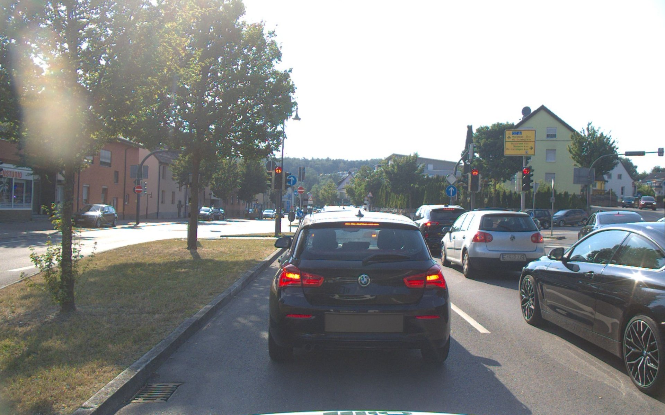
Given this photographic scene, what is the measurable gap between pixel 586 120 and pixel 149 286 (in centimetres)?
5871

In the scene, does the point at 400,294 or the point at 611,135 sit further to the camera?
the point at 611,135

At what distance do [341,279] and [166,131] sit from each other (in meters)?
11.8

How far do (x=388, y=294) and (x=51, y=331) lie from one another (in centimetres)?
380

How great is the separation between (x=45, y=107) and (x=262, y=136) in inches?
382

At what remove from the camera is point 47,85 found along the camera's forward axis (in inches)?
248

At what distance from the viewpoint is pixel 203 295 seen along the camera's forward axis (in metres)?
8.56

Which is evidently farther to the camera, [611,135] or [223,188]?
[223,188]

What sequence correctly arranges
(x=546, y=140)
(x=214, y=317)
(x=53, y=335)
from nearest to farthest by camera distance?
(x=53, y=335)
(x=214, y=317)
(x=546, y=140)

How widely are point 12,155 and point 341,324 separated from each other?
35.5 metres

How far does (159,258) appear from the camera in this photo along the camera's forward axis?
577 inches

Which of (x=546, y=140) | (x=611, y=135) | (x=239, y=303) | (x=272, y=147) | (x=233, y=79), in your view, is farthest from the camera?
(x=546, y=140)

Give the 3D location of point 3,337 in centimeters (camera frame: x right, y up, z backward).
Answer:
(-341, -130, -572)

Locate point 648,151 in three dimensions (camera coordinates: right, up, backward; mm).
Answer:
(28453, 4557, -51270)

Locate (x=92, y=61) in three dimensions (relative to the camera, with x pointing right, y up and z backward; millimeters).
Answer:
(-2713, 1505, -6191)

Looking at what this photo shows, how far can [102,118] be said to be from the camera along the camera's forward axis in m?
7.05

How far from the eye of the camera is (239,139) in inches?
648

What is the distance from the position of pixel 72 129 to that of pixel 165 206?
193 feet

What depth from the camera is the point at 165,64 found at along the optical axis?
22.4 feet

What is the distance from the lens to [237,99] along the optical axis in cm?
1472

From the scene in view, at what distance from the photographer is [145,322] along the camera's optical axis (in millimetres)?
6497

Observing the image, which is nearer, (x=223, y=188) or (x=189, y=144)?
(x=189, y=144)

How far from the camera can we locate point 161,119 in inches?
632
